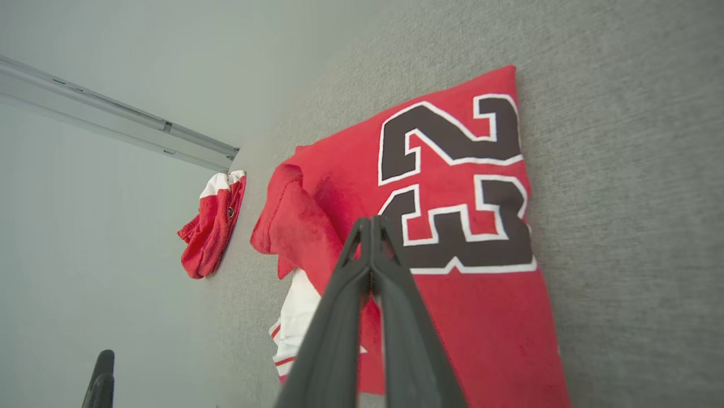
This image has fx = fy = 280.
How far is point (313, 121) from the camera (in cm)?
35.4
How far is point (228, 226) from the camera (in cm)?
44.9
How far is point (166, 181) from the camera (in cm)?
104.6
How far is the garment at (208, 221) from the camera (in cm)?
47.7
